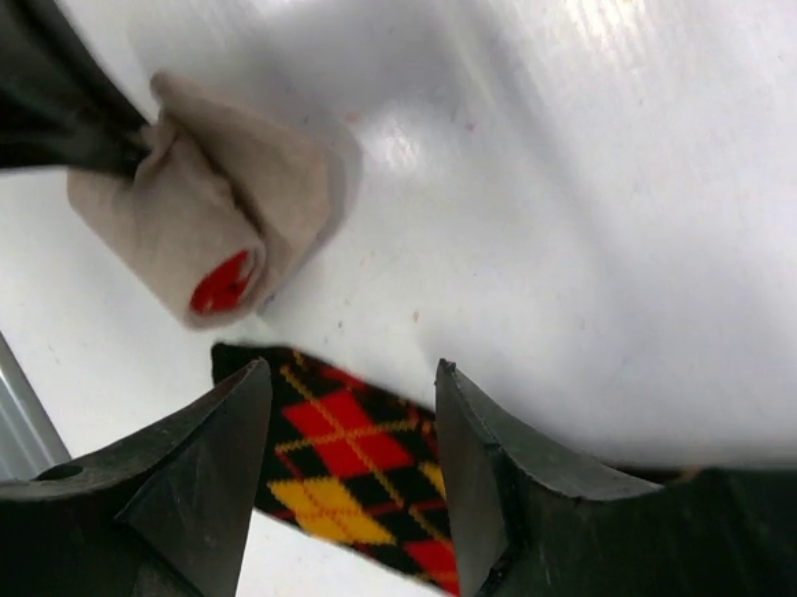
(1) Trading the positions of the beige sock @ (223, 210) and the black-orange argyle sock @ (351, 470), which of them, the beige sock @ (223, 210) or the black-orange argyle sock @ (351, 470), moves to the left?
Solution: the black-orange argyle sock
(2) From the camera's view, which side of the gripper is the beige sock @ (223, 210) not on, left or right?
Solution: right
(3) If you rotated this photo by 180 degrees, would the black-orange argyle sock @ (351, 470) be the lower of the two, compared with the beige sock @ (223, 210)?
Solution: no
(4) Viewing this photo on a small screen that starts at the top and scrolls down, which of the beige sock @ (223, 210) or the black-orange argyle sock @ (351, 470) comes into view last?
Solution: the black-orange argyle sock
